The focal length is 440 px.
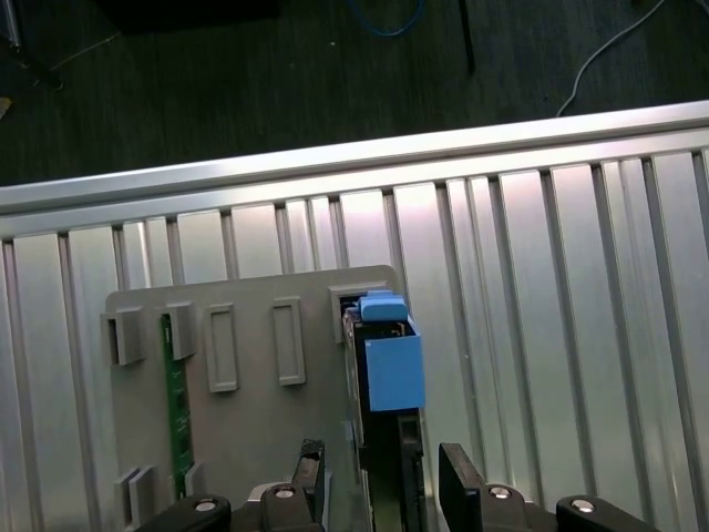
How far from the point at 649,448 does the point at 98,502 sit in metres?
0.403

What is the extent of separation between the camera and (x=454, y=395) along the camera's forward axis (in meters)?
0.319

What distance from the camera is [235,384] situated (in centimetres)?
29.8

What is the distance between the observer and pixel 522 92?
1193mm

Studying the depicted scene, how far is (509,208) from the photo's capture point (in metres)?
0.327

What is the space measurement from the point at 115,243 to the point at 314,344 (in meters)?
0.163

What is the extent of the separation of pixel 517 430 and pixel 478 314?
9.0cm

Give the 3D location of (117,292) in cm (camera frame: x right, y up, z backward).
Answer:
(-16.8, -1.4, -30.9)

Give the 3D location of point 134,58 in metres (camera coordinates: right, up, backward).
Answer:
(-0.589, 0.571, -1.158)

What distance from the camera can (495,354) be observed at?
32.2cm

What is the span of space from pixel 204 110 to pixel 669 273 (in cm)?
113.2

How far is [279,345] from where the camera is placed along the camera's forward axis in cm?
30.3

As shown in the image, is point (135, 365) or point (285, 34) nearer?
point (135, 365)

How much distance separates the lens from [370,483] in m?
0.162

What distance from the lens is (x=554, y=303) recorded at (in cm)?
32.5

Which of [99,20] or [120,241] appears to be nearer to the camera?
[120,241]

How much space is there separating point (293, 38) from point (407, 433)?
124.0cm

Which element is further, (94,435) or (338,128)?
(338,128)

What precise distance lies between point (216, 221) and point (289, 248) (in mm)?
57

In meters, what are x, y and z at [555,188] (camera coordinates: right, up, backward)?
(0.151, 0.062, -0.328)

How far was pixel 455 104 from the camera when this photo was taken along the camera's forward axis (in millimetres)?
1183
